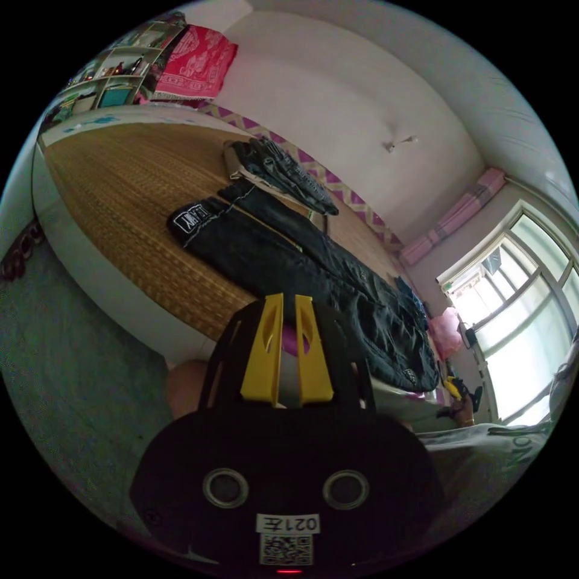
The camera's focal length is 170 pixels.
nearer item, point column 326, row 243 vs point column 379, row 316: point column 379, row 316
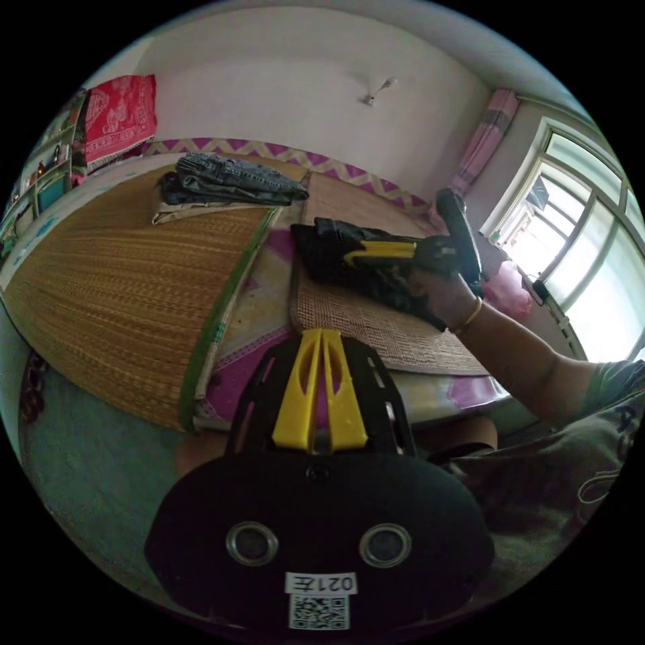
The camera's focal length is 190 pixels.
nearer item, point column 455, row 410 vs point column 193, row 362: point column 193, row 362
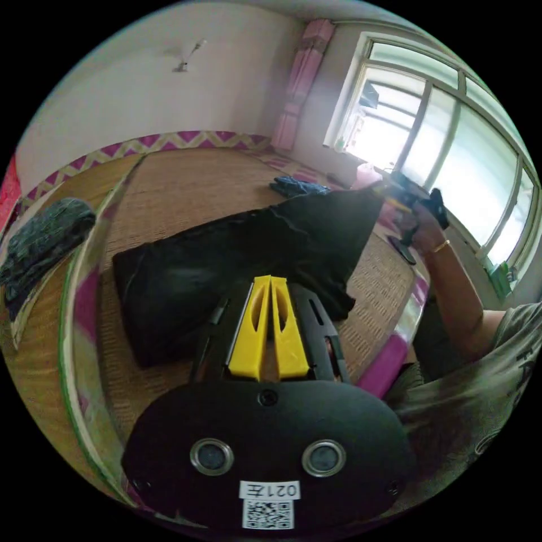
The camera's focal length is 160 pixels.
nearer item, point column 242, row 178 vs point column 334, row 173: point column 242, row 178
